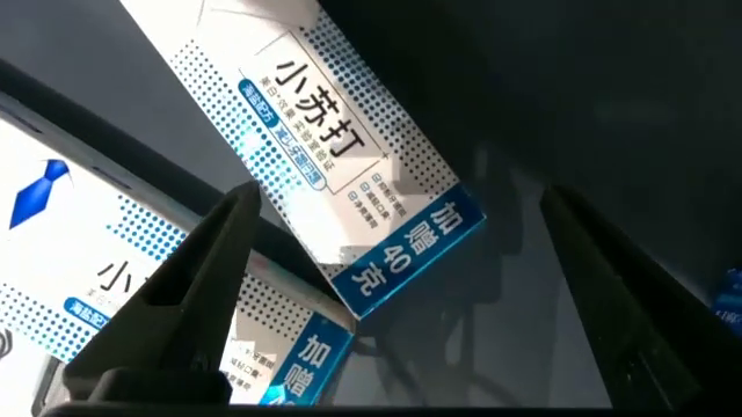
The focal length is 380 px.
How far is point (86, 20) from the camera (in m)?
0.175
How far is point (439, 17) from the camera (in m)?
0.185
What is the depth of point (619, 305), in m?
0.082
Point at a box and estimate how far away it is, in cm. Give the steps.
Location: (375, 204)
Edges: (243, 158), (367, 67)
Span in pixels = √((367 - 243)² + (158 - 67)²) = 154 px
True span ≈ 5.2 cm
Depth = focal length × true span / span in pixels = 380 × 5.2 / 154 = 12.8 cm
